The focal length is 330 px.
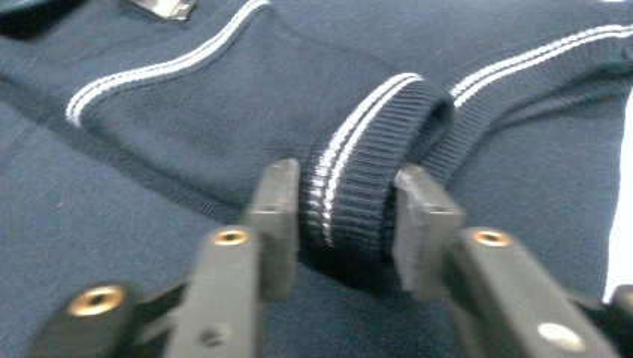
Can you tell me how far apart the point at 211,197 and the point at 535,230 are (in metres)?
0.10

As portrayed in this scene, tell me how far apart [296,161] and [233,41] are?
9.7 cm

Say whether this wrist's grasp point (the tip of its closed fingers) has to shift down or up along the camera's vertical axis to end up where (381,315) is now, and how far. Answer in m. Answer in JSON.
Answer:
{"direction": "down", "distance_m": 0.032}

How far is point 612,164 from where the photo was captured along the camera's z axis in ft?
0.35

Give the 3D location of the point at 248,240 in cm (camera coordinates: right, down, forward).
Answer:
(-1.4, 1.3, 6.7)

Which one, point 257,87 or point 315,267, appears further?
point 257,87

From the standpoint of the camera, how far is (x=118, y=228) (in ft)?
0.35

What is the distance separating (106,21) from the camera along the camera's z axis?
193 millimetres

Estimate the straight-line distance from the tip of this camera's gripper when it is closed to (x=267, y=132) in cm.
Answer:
3.6

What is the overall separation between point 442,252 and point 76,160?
0.15 meters

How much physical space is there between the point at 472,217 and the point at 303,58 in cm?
9.5

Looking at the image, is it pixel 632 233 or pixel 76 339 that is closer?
pixel 76 339

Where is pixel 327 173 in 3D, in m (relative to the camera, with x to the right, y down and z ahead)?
(0.003, -0.001, 0.094)

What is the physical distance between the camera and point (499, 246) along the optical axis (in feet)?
0.21

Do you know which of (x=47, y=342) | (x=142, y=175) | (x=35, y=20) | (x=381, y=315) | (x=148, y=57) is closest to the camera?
(x=47, y=342)

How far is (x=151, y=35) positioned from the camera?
0.18 meters

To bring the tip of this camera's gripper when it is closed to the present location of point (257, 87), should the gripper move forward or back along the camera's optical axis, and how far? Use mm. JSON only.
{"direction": "forward", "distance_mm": 25}

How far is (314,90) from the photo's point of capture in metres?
0.13

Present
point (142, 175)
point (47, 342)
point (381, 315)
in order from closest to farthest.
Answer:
point (47, 342)
point (381, 315)
point (142, 175)

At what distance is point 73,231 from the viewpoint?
4.38 inches

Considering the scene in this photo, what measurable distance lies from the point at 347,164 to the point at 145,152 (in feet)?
0.26

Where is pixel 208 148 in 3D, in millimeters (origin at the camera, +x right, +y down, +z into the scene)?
(-40, -11, 119)

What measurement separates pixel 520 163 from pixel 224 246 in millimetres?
101

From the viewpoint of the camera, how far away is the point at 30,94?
0.17 m

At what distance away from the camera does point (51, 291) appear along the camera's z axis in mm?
102

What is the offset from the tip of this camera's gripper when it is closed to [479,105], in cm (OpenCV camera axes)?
(4.9, -3.3, 0.2)
